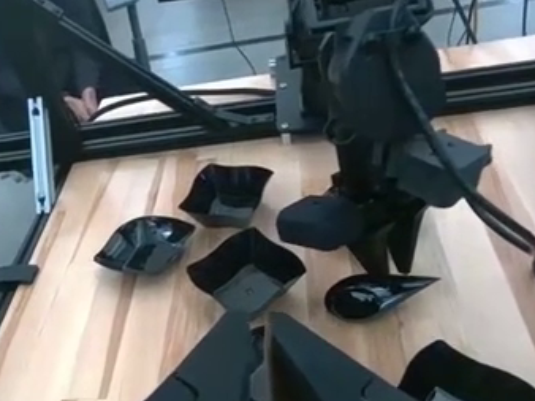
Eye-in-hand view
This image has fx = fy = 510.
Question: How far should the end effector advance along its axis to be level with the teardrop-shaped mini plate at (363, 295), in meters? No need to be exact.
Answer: Roughly 0.31 m

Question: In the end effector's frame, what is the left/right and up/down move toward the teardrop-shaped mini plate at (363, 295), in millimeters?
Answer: Right: 127 mm, down: 147 mm

